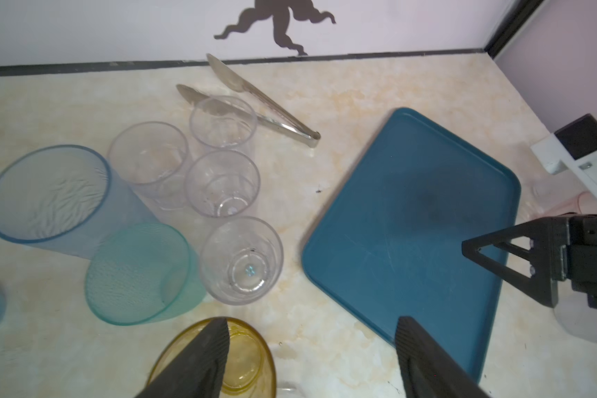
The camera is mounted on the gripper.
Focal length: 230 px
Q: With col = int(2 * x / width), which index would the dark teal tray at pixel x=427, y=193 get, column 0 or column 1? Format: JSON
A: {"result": "column 1"}
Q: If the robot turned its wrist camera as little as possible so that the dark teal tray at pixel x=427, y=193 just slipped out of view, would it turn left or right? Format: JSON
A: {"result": "left"}
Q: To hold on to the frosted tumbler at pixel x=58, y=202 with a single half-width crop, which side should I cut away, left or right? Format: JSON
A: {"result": "right"}
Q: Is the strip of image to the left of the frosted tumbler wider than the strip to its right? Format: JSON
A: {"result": "no"}
